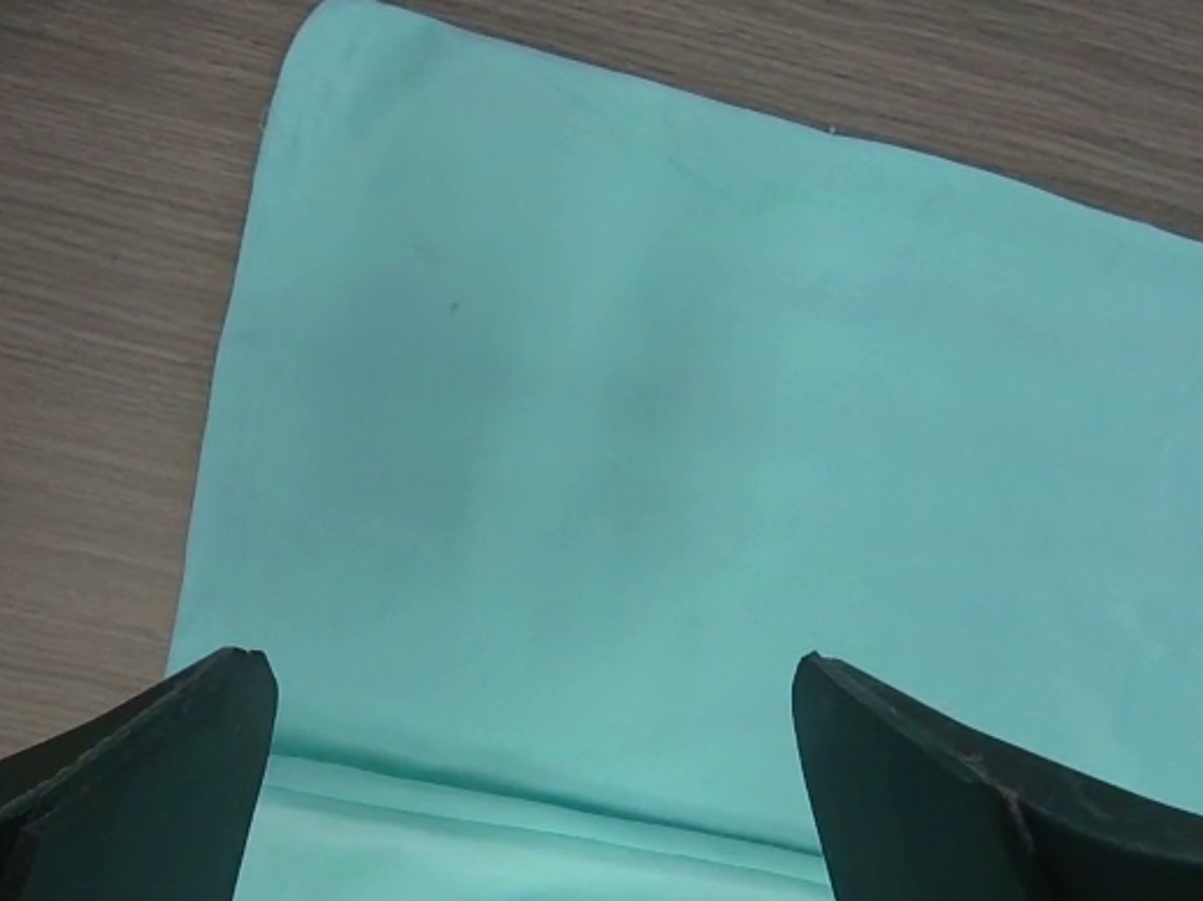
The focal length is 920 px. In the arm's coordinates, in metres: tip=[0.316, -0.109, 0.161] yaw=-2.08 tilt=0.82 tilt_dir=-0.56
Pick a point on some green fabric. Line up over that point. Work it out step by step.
Green fabric: pixel (635, 393)
Spot straight below the gripper: (515, 593)
Error right in the image ≈ 0.038 m
Error up in the image ≈ 0.064 m
Image right, in the arm's axes = (cos(yaw), sin(yaw)) = (cos(-2.08), sin(-2.08)) = (-0.487, -0.873)
Image up, in the arm's axes = (-sin(yaw), cos(yaw)) = (0.873, -0.487)
Move = error right * image right + error up * image up = 0.038 * (-0.487, -0.873) + 0.064 * (0.873, -0.487) = (0.037, -0.064) m
Goal = tip + move = (0.316, -0.109) + (0.037, -0.064) = (0.353, -0.173) m
Length of the move = sqrt(0.037^2 + (-0.064)^2) = 0.074 m
Lined up before the move (within 0.02 m)? 0.074 >= 0.02, so no
